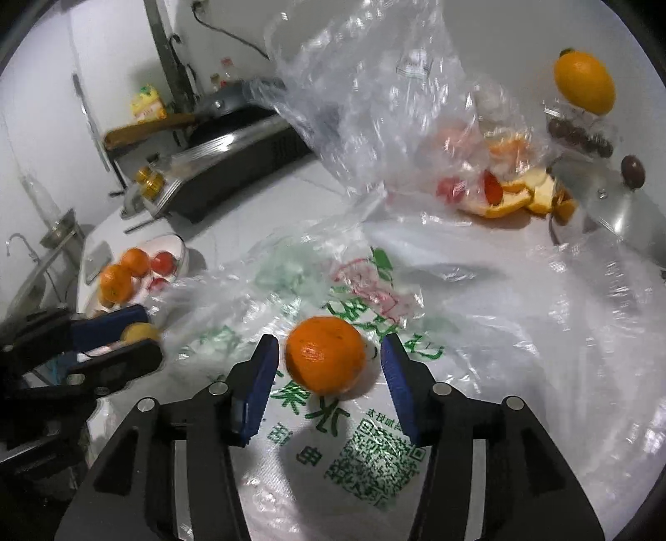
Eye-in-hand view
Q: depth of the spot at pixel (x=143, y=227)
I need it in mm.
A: 407 mm
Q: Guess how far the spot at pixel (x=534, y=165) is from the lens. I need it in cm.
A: 21.1 cm
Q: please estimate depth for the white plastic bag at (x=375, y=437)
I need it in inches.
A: 4.6 in
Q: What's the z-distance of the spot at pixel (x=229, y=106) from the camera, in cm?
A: 38.7 cm
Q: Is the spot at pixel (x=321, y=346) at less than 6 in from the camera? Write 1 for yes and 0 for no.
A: 1
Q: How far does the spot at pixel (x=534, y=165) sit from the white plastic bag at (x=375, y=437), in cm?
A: 32.2 cm
